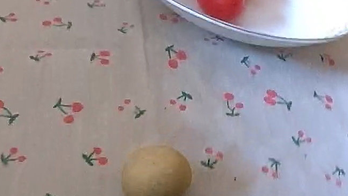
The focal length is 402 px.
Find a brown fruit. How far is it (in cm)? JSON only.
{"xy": [157, 177], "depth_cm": 17.0}
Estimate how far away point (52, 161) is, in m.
0.187
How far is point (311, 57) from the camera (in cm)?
26.8
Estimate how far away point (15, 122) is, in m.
0.195
